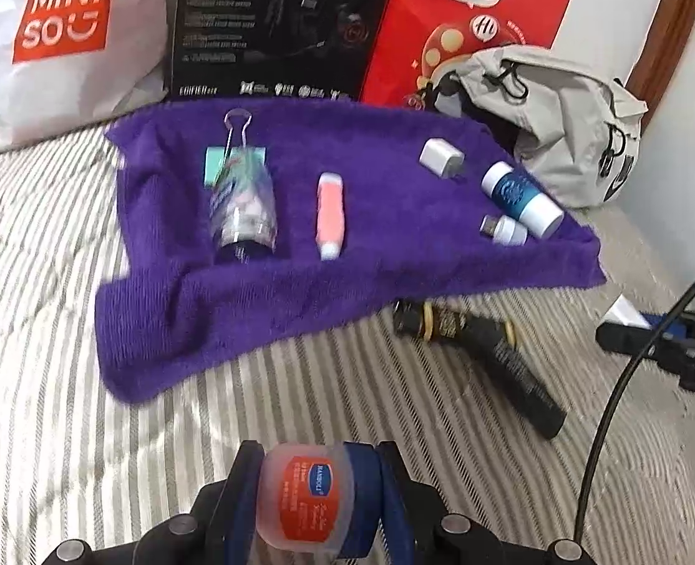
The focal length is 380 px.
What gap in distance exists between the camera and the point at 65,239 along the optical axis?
0.197 metres

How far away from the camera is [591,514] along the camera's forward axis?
0.491ft

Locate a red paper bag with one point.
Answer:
(473, 14)

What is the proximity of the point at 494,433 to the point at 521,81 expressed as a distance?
0.346 metres

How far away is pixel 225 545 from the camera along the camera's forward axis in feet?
0.202

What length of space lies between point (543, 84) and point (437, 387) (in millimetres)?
364

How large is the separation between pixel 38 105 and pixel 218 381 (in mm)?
317

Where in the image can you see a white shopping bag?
(43,26)

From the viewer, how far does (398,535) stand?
0.075 metres

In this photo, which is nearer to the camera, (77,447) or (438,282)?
(77,447)

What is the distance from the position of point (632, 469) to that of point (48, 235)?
0.415m

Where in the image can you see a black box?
(279, 7)

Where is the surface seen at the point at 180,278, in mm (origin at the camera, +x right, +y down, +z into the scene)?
(-66, -3, 143)

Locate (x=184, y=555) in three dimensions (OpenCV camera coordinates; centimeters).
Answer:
(-3.3, 5.4, 5.7)

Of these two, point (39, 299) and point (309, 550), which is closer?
point (309, 550)

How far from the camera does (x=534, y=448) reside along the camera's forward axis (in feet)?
0.566

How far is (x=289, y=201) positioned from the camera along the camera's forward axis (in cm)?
25.5

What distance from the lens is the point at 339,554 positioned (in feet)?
0.301

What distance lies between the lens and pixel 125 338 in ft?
0.414

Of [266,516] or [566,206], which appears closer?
[266,516]

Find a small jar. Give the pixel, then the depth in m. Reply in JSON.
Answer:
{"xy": [305, 501], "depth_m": 0.090}
